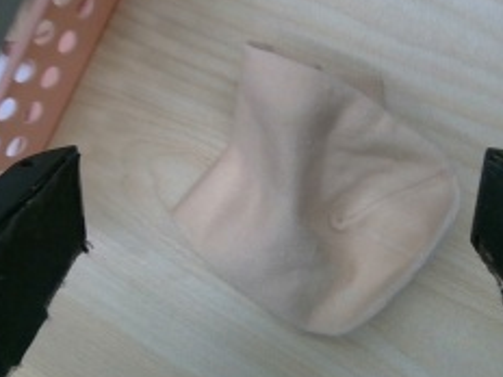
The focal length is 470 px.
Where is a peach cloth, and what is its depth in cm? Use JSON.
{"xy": [326, 211], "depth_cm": 17.7}
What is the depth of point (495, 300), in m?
0.165
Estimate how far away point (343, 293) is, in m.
0.173
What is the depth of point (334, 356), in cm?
17.6
